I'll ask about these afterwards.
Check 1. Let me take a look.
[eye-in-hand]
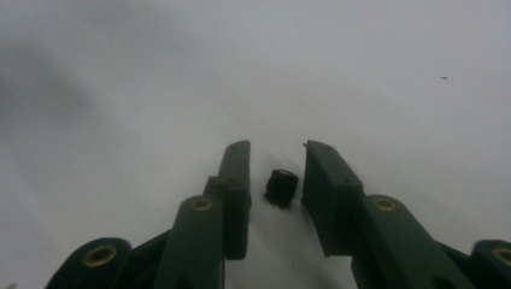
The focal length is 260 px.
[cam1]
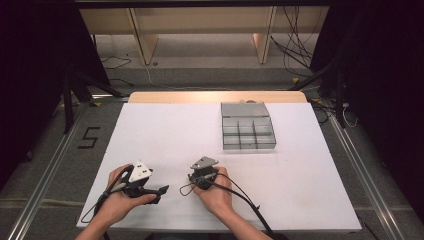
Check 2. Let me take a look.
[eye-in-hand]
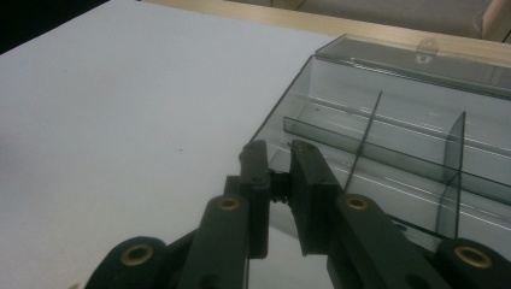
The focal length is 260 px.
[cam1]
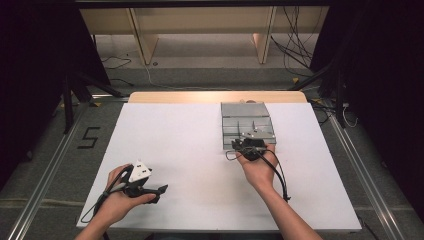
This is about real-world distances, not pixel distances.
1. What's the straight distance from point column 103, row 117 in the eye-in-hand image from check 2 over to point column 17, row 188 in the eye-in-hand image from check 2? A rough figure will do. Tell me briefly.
That's roughly 0.09 m.
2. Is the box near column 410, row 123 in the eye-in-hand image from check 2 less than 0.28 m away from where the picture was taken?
yes
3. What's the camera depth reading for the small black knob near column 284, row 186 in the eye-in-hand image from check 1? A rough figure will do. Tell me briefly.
It's 0.11 m away.
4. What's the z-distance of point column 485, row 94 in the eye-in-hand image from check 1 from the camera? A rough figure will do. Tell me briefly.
Roughly 0.13 m from the viewpoint.
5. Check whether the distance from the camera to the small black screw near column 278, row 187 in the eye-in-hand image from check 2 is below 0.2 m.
yes
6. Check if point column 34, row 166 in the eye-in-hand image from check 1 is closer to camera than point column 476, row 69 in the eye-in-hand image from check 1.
yes
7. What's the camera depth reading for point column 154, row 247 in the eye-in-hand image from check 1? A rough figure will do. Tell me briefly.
I'd estimate 0.06 m.
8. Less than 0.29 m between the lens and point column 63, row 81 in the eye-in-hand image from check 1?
yes
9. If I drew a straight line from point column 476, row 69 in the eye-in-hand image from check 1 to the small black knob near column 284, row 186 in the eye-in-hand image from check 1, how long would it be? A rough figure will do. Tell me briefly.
Approximately 0.13 m.
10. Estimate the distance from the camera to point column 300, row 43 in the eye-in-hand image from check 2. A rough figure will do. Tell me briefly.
That's 0.32 m.
